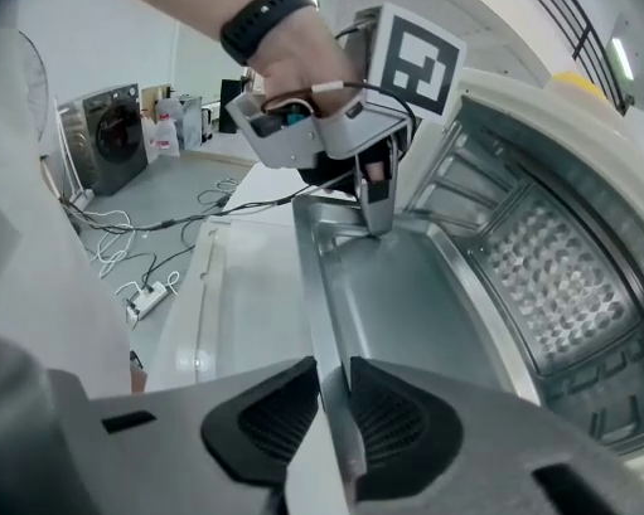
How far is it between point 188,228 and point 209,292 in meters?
1.626

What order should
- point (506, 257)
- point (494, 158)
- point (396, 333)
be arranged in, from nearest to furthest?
1. point (396, 333)
2. point (494, 158)
3. point (506, 257)

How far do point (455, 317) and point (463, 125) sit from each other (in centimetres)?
20.9

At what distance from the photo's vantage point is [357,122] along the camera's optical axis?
10.2 centimetres

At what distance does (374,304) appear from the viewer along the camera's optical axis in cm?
15.8

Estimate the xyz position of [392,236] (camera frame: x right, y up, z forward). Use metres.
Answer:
(0.087, 0.027, 0.223)

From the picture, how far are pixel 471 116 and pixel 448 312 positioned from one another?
0.213 m

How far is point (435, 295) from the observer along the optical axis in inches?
7.07

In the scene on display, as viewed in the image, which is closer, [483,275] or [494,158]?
[494,158]

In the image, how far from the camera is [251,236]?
0.242m

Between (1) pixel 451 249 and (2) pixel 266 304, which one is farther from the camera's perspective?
(1) pixel 451 249

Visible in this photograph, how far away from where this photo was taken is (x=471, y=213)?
10.53 inches

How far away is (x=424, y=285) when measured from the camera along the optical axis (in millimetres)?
185

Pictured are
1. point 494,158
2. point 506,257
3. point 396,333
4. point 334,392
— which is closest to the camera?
point 334,392

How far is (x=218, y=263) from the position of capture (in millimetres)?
179

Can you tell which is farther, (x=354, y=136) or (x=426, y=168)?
(x=426, y=168)

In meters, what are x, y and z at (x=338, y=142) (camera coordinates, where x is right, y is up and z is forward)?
(0.010, 0.075, 0.113)

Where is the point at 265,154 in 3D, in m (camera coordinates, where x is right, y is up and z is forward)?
(-0.044, 0.080, 0.135)

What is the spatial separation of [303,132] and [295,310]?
160 mm

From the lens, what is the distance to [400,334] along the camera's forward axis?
14.4 cm

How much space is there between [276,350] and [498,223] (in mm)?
430

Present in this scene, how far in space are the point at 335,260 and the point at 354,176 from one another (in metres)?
0.078

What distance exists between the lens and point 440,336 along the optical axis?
149mm
